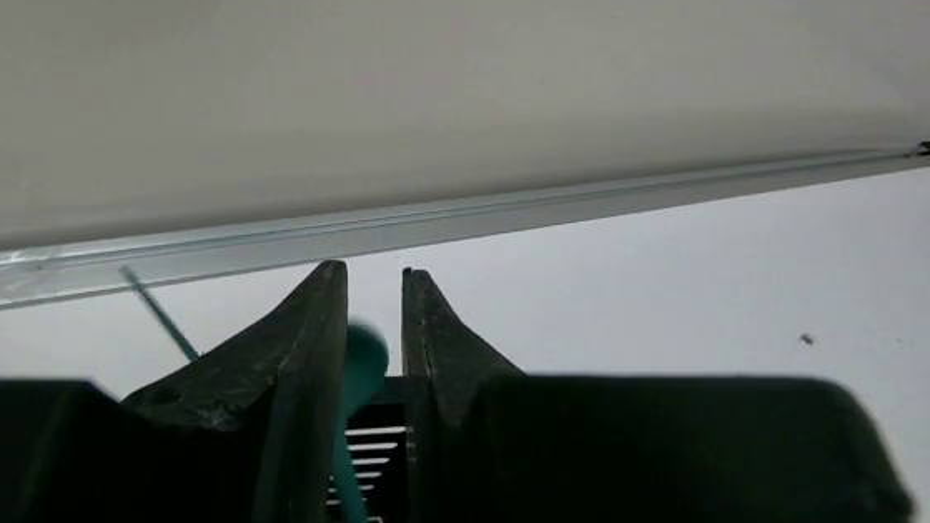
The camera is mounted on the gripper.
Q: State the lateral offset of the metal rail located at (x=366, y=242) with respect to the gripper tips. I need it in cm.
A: 1.7 centimeters to the left
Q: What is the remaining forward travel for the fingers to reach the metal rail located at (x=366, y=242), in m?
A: 0.196 meters
